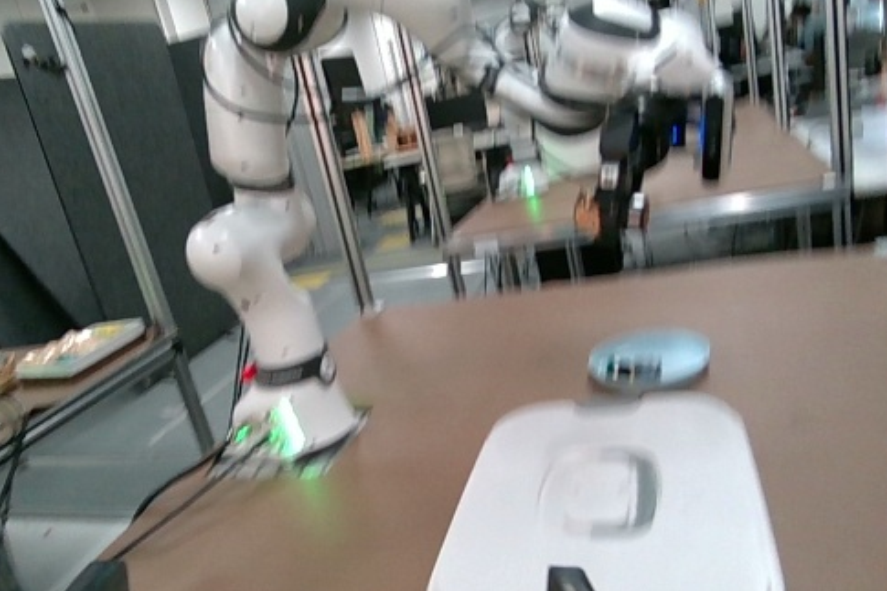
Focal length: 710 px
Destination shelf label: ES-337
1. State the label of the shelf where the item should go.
The item should go to the shelf labelled ES-337.
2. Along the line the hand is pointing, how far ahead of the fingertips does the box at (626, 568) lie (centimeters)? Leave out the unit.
25.4
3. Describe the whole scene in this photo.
A white robot arm is mounted on a brown tabletop in a workspace with metal frames and dark partition panels. A light blue oval dish with something small and dark on it sits on the table, near a white object with rounded corners in the foreground. More tables and equipment are visible in the blurry background.
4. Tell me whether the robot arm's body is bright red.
No, it's mostly white.
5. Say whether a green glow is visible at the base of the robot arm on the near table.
Yes, it is.
